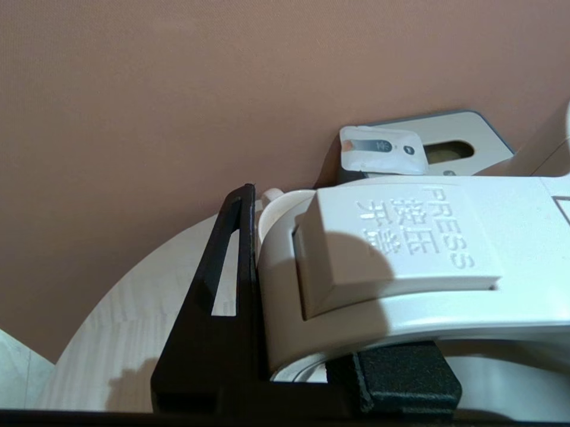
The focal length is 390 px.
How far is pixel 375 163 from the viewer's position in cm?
42.0

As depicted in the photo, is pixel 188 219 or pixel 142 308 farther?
pixel 188 219

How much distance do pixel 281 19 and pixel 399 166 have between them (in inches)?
7.48

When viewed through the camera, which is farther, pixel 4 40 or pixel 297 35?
pixel 297 35

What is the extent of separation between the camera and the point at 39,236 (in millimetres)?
447

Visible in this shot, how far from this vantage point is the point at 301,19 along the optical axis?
34.6 cm

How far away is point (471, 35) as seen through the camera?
42.4 centimetres

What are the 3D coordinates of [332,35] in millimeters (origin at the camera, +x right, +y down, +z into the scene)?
(43, -167, 367)

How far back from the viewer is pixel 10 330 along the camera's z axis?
1.977 feet

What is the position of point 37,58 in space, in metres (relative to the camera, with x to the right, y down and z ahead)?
(-0.201, -0.126, 0.297)

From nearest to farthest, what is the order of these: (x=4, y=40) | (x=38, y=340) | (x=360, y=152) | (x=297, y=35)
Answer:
(x=4, y=40)
(x=297, y=35)
(x=360, y=152)
(x=38, y=340)

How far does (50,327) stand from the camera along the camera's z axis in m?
0.631

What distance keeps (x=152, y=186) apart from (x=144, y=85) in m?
0.135

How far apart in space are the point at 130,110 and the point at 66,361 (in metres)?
0.259

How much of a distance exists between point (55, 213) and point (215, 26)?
27.9cm

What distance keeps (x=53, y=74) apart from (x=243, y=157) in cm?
21.3

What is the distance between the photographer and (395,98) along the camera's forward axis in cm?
46.3

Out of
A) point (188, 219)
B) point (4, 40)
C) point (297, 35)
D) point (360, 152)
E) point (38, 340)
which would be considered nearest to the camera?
point (4, 40)

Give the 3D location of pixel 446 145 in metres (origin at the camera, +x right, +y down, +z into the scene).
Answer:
(0.180, -0.076, 0.449)

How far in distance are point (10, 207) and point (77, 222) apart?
0.072m

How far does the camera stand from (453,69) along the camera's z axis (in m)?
0.455

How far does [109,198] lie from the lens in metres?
0.438

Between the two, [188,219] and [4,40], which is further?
[188,219]
